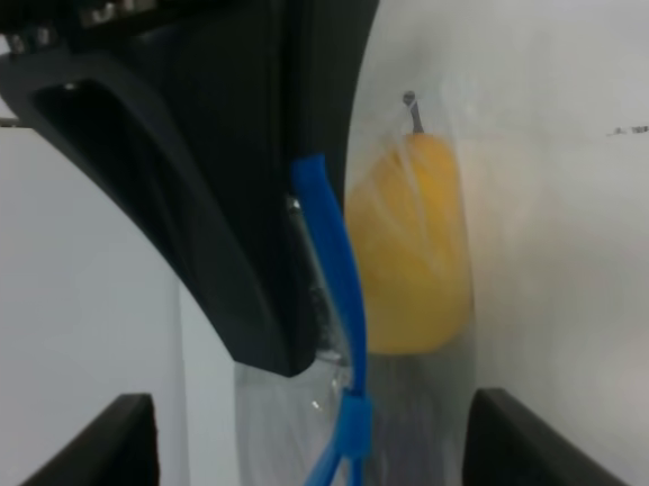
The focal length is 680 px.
| fingertip-to-blue zipper strip distance | 3 cm. |
| TCP to the yellow fruit along tool axis | 12 cm. |
| the yellow fruit offset from gripper (L/R) | Right: 4 cm. |
